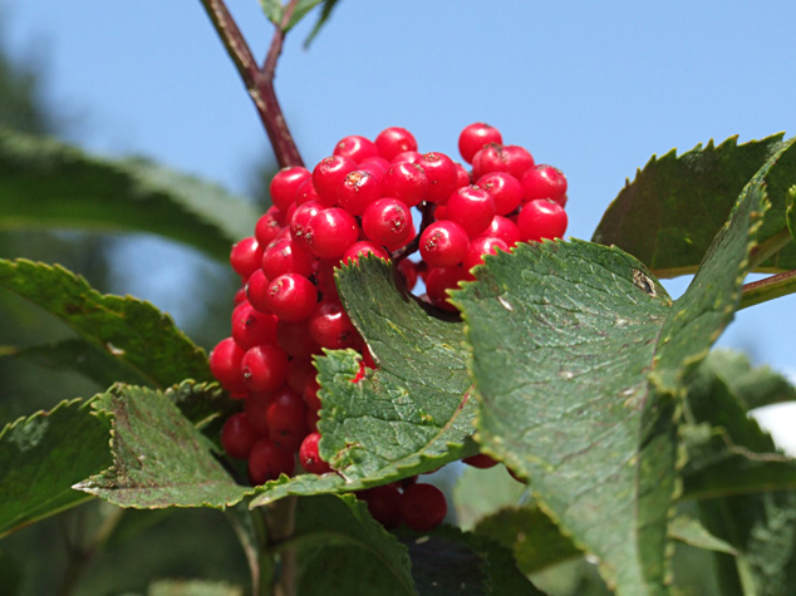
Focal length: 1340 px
The distance from the camera to the elderberry fruit cluster at (342,232) is 12.6 centimetres.
Measured across, the elderberry fruit cluster at (342,232) comes to 4.1 centimetres.
